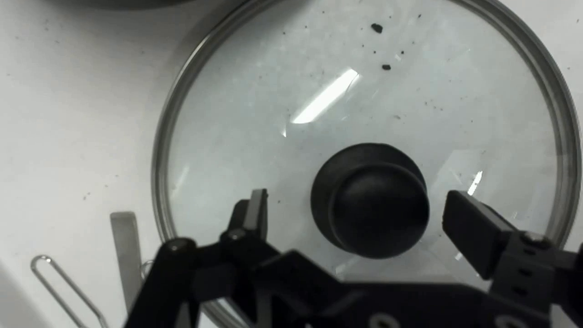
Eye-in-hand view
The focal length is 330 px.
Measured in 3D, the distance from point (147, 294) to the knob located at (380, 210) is 115 millimeters.
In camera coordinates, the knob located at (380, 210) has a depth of 167 millimeters.
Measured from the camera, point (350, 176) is 170 millimeters away.
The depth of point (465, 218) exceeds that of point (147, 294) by 57 millimeters.
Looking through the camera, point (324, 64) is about 203 millimeters away.
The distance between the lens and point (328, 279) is 89 millimeters.
